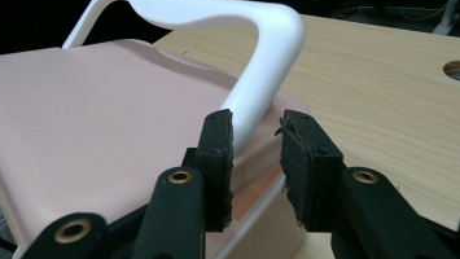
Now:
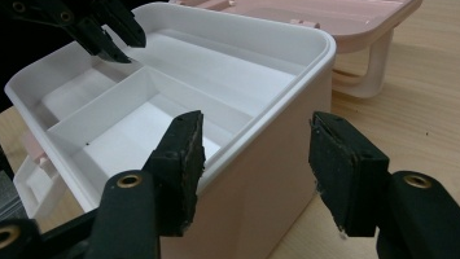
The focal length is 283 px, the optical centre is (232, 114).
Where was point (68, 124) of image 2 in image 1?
hidden
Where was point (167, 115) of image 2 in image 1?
hidden
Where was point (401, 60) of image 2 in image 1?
[377, 106]
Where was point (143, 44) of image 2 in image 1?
hidden
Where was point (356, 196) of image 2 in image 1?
on the gripper
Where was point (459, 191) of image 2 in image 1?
hidden
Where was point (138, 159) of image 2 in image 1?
hidden
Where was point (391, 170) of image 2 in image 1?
hidden
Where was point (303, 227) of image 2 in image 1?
out of view
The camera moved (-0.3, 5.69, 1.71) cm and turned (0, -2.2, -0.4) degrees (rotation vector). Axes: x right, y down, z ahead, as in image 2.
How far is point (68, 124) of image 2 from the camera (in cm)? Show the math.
Match in image 1: hidden, so can't triangulate
Estimated depth ≈ 17.4 cm
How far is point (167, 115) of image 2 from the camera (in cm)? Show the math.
Match in image 1: hidden, so can't triangulate
Estimated depth ≈ 19.0 cm
